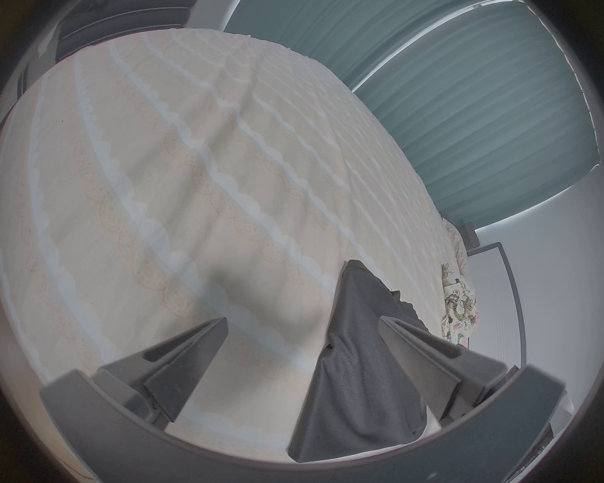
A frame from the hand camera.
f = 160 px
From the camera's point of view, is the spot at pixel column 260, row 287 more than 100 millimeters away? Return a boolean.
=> true
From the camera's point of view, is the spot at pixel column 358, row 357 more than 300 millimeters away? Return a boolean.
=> false
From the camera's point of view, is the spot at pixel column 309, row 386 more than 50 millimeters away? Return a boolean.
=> true
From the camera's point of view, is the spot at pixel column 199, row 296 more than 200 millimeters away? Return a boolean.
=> false
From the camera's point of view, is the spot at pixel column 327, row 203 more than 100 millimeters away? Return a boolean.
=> true
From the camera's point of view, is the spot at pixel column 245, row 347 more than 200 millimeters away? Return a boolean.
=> false
